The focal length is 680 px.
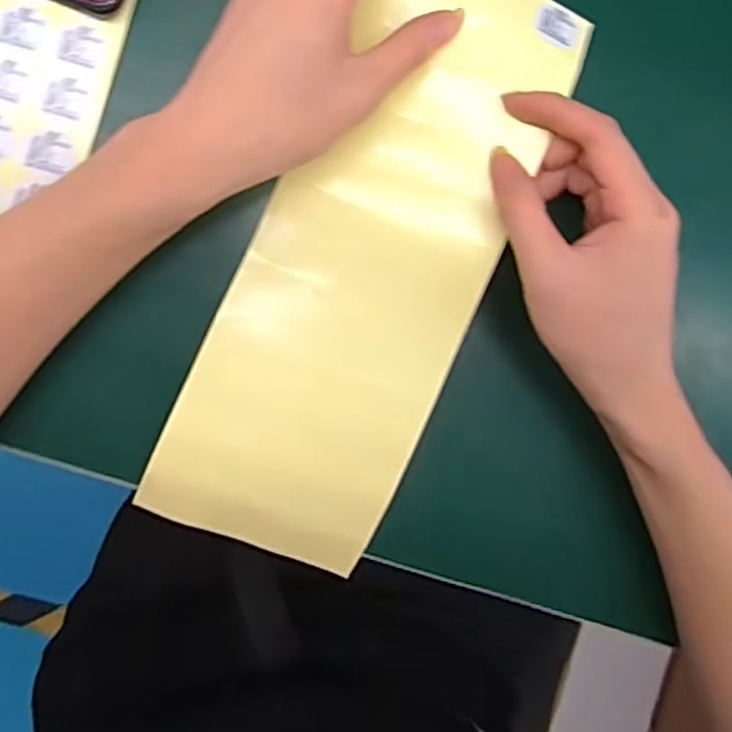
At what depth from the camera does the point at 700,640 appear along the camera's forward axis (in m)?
0.353

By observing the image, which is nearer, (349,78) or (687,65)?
(349,78)

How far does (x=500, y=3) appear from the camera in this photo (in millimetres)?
288

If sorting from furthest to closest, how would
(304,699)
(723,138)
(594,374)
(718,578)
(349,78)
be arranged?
(723,138), (304,699), (718,578), (594,374), (349,78)

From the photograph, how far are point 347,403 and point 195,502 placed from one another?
3.22 inches

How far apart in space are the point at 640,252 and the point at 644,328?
0.032m

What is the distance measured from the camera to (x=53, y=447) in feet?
1.078

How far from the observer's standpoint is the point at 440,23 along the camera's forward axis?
0.909 ft

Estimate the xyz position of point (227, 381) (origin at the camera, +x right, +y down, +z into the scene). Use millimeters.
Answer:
(-63, 2, 330)

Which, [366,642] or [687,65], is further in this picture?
[687,65]

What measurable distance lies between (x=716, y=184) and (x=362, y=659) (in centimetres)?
47.4

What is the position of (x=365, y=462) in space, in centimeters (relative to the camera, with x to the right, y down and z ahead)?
(0.2, 4.0, 33.8)

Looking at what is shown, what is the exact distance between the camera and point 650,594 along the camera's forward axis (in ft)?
1.196

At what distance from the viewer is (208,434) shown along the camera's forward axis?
0.332 m

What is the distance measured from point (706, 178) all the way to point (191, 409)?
1.647 feet

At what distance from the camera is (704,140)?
0.579 metres

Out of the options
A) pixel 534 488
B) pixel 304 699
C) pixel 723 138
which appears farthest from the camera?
pixel 723 138

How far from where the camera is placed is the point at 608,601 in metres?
0.367

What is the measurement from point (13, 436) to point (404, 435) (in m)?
0.174

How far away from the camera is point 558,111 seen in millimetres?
272

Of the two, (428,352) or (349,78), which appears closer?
(349,78)

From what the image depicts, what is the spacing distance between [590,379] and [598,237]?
0.061 m

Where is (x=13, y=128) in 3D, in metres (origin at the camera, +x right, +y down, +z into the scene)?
(-0.160, -0.111, 0.301)
